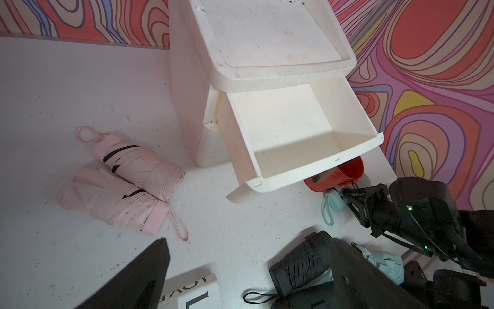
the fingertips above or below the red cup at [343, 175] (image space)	Below.
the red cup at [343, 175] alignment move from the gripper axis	Right: 0.22 meters and down: 0.13 meters.
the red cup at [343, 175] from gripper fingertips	0.37 meters.
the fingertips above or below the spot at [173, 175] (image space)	Below.
